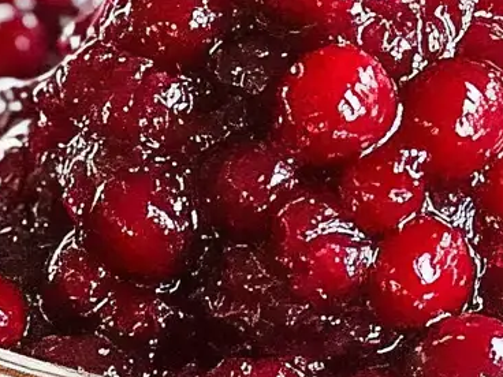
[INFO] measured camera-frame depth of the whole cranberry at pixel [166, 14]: 35.0 centimeters
